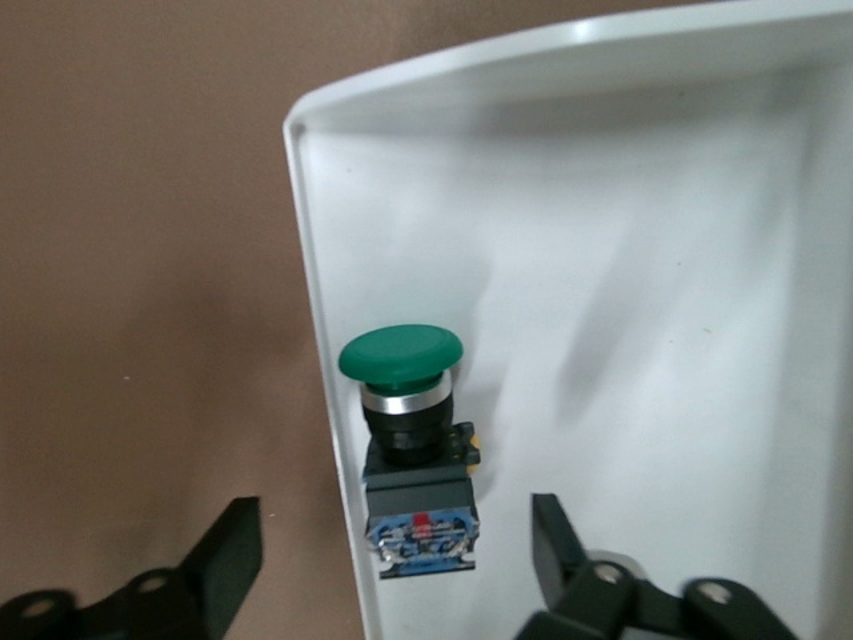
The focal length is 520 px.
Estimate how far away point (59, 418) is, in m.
0.28
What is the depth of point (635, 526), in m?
0.21
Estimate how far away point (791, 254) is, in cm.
17.3
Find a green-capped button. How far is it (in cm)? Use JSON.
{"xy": [401, 359], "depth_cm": 16.5}
